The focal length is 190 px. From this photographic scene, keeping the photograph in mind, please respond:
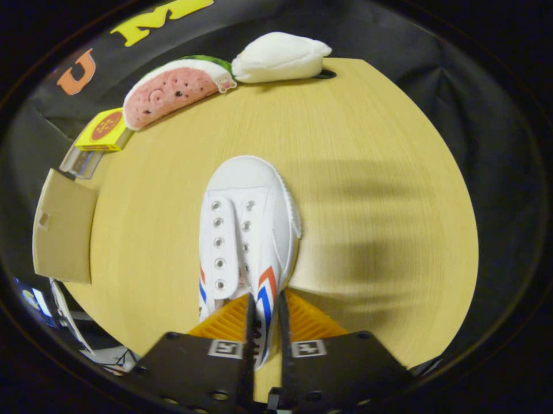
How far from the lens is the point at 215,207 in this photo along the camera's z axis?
0.16 m

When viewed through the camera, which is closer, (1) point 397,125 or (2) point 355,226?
(2) point 355,226

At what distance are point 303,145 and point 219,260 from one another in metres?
0.18

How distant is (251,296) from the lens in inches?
4.83

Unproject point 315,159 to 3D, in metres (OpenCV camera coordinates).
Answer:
(0.045, -0.062, 0.203)

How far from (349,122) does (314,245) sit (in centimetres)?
19.7

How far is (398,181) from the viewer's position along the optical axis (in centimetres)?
17.0

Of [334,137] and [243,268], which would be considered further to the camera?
[334,137]

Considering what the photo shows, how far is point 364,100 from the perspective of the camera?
0.773 feet

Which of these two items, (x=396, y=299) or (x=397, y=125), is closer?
(x=396, y=299)

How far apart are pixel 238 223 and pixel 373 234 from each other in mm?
122

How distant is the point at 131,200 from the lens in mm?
254

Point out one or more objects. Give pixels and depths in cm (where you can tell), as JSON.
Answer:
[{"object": "wooden table", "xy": [359, 172], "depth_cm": 18.5}, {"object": "clear container", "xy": [82, 163]}, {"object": "yellow box", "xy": [102, 130]}, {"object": "white canvas shoe", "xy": [246, 230], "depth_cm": 14.7}, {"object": "watermelon-slice plush", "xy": [171, 92], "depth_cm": 25.9}, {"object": "white plush", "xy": [278, 57]}]

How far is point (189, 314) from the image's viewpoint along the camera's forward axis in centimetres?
15.3

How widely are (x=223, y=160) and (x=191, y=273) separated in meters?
0.17

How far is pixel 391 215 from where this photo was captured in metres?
0.16

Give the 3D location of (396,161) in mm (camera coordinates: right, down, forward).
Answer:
(143, -63, 181)

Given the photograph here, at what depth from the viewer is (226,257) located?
132 millimetres
